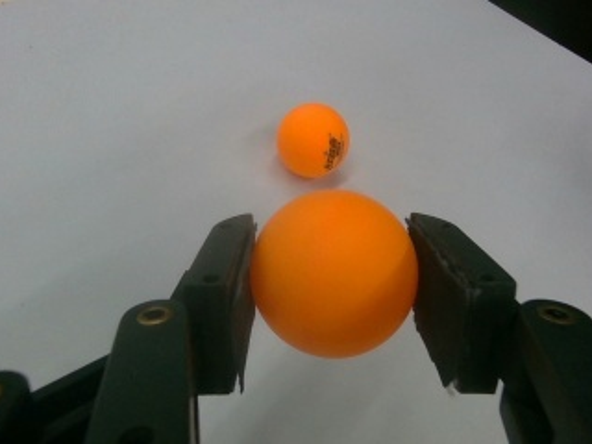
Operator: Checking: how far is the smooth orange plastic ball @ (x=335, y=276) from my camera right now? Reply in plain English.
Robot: In this image, the depth of the smooth orange plastic ball @ (x=335, y=276) is roughly 7.1 centimeters.
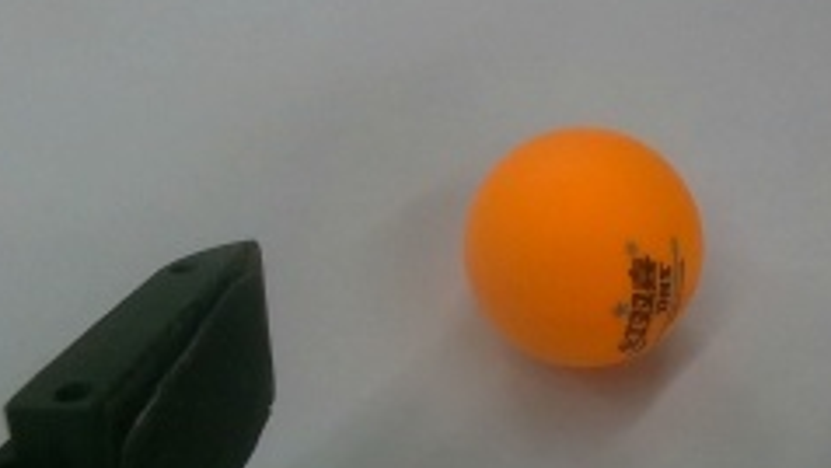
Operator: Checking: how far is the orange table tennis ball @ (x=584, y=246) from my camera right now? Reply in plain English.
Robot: In this image, the depth of the orange table tennis ball @ (x=584, y=246) is roughly 11.2 centimeters.
